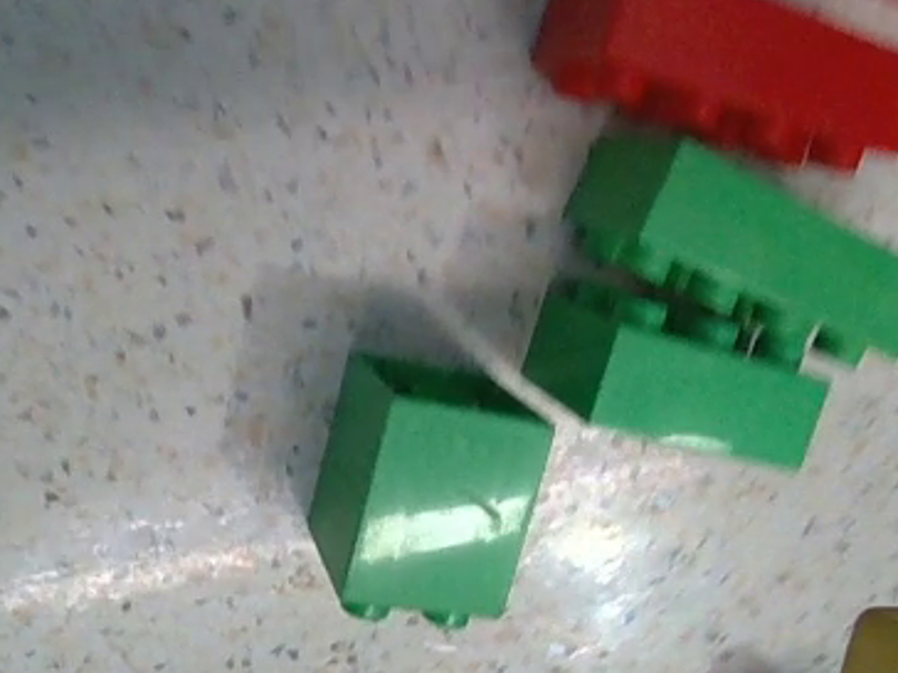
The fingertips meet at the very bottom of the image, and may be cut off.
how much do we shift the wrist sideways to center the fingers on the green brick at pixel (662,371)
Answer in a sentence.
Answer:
With respect to the gripper tips, the lateral displacement of the green brick at pixel (662,371) is 2.0 inches to the right.
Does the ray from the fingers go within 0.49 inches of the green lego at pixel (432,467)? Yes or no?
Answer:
no
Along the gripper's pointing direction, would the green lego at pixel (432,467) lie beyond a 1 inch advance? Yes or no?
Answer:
yes
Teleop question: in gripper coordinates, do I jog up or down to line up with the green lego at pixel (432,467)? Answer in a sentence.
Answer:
For pointing at the green lego at pixel (432,467), the required vertical shift in the gripper's frame is down.
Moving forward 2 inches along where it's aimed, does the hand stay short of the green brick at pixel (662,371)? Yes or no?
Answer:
yes
